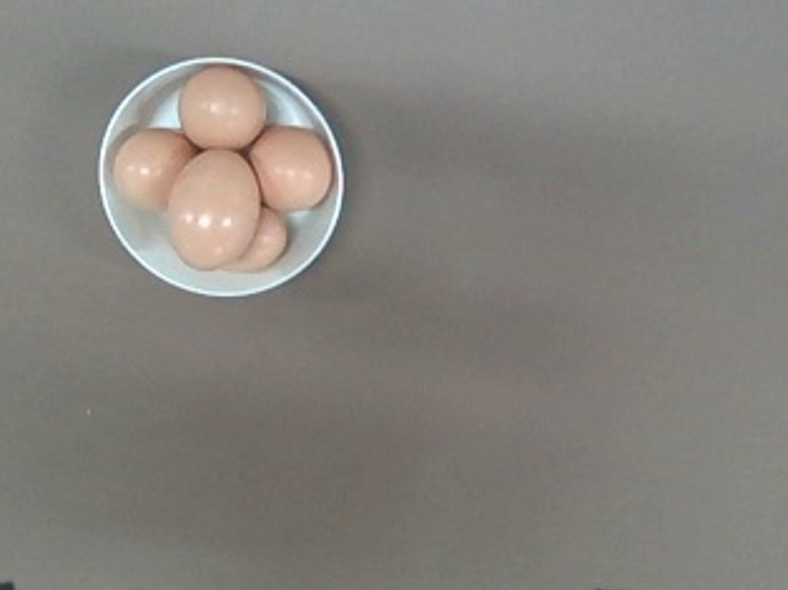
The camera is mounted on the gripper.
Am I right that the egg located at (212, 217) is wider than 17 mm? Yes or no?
yes
